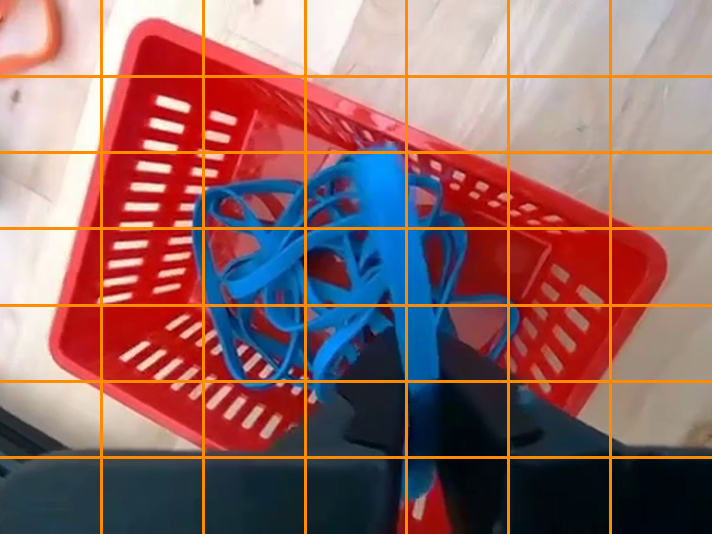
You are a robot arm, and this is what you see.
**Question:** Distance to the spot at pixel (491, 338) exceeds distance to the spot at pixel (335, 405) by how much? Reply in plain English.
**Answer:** 10.9 cm behind.

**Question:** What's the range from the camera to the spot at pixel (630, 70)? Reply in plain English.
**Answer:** It's roughly 15.6 cm from the lens.

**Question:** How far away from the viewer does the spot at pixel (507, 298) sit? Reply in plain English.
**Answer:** Around 17.5 cm.

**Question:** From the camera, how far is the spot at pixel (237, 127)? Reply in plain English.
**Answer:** I'd say 18.1 cm.

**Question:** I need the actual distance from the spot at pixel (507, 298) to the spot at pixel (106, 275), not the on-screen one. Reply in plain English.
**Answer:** ~14.0 cm

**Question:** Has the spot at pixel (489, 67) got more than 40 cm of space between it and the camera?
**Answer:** No.

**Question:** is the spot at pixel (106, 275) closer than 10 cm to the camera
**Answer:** No.

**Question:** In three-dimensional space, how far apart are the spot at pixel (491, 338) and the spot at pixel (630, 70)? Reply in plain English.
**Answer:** They're about 10.2 cm apart.

